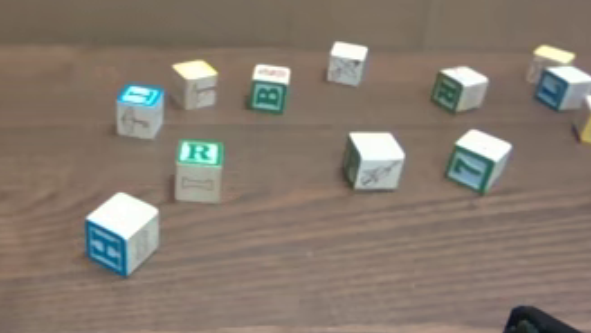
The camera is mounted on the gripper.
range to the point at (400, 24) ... 65.4 centimeters
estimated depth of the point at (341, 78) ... 56.7 centimeters
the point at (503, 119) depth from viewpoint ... 55.1 centimeters
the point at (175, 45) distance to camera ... 60.6 centimeters
